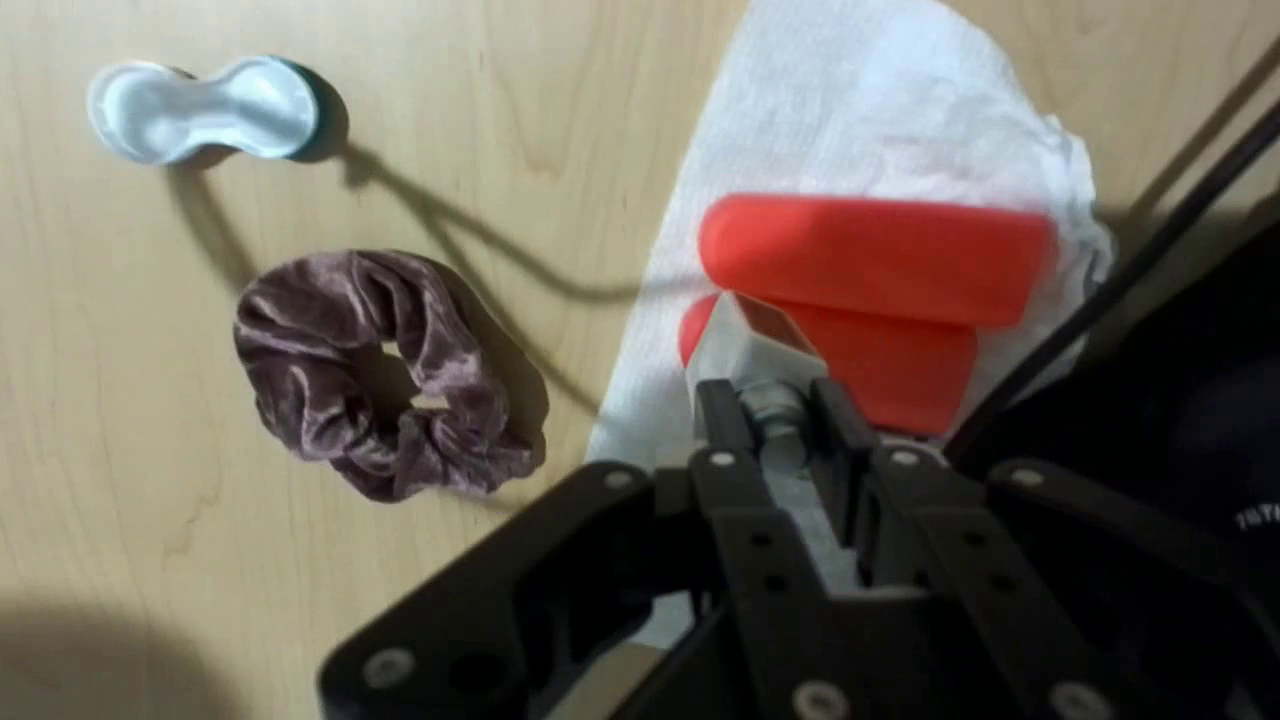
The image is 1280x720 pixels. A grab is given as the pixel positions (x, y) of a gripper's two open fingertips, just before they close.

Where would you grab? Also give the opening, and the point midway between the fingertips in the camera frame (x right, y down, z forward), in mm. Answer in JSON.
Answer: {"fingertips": [[321, 471], [496, 319]], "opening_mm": 90, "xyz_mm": [-86, 13, 266]}

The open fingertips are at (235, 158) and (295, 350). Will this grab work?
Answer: No

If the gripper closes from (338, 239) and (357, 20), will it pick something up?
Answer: No

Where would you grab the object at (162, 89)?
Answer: [[96, 141], [339, 72]]

